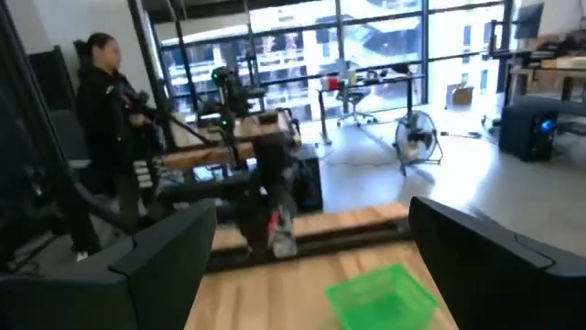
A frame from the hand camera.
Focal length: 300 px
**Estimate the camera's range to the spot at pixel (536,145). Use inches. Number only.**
120.2

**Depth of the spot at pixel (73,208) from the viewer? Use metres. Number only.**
0.598

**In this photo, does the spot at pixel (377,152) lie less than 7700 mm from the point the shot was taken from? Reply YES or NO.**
YES.

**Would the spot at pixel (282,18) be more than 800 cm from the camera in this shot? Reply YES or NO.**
NO.

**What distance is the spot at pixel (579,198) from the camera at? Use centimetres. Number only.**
229.9

